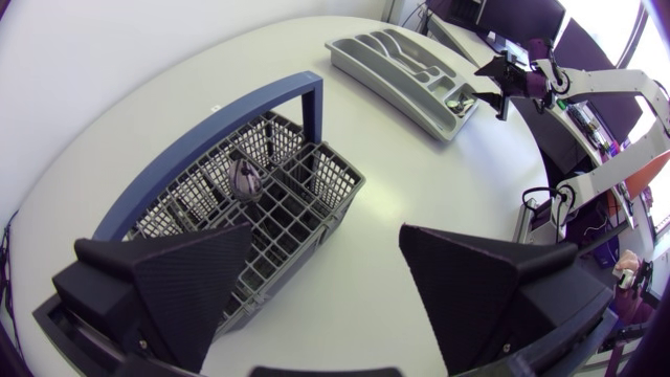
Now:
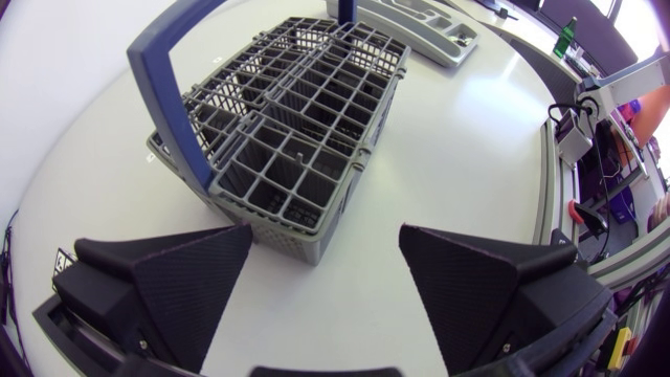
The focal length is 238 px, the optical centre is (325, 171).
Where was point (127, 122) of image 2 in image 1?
[127, 159]
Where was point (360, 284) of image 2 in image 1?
[316, 347]
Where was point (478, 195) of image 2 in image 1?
hidden
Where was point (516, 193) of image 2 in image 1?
hidden
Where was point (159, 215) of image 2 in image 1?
hidden
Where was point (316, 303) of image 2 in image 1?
[281, 356]
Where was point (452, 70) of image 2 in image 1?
[442, 146]
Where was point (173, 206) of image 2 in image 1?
hidden
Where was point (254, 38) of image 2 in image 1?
[245, 136]
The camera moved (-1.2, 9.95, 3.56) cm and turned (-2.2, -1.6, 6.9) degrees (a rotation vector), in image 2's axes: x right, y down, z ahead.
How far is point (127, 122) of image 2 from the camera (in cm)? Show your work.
Match in image 1: (127, 159)
Lens distortion: too large to triangulate
Depth ≈ 31.4 cm
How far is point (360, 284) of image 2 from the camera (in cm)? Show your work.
Match in image 1: (316, 347)
Lens distortion: too large to triangulate
Depth ≈ 20.7 cm
